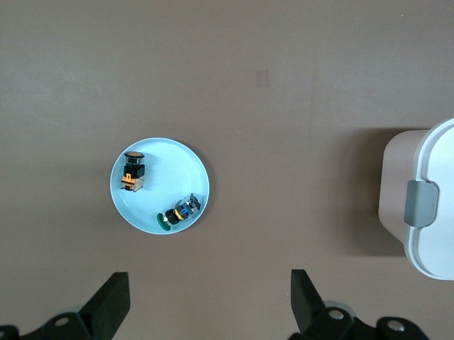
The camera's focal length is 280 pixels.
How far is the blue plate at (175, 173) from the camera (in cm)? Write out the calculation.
Physical size ~ 18.5 cm
Edges: (110, 186), (208, 186)
Size in the image = 208 - 110 = 98 px
Depth = focal length * physical size / size in the image = 280 * 18.5 / 98 = 52.9 cm
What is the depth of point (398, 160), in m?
0.440
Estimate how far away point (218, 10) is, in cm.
47.5
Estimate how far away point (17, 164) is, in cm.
52.5
